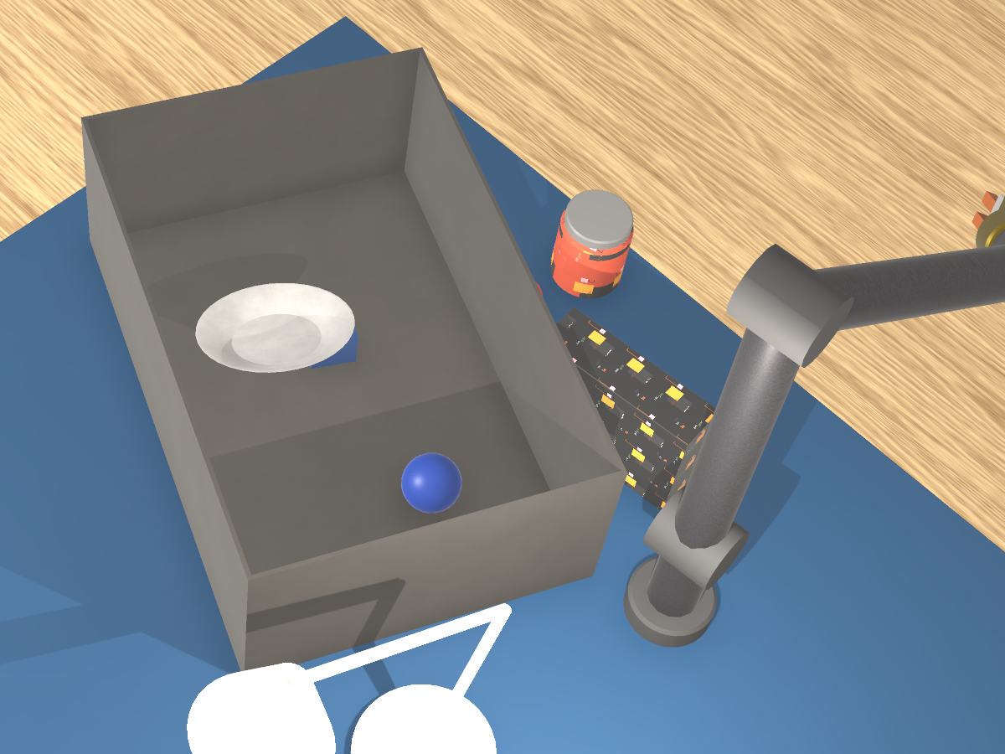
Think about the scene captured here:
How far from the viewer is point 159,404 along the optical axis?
2.197 m

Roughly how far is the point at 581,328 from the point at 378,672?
1.433ft

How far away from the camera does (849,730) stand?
7.113ft

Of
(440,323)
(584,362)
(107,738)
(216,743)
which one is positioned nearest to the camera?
(216,743)

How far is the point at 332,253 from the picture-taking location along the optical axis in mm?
2432

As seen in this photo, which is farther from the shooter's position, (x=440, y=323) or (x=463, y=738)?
(x=440, y=323)

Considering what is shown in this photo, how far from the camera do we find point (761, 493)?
2.322 meters

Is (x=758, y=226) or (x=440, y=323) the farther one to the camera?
(x=758, y=226)

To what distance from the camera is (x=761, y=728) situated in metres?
2.157

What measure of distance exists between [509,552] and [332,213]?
56.9 cm

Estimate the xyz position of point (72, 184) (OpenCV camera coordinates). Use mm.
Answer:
(-687, -307, 3242)

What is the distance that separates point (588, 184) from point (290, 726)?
69.97 inches

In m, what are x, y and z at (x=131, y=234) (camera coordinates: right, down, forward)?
(-0.441, -0.170, 2.411)

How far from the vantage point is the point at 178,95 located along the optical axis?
337.3 centimetres

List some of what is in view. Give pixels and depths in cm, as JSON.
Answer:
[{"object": "jar", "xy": [592, 244], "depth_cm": 235.7}, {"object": "box", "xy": [639, 409], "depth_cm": 219.1}]

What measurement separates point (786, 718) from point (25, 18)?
1936 mm

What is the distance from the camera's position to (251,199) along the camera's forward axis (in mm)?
2449

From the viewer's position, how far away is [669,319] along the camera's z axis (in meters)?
2.443
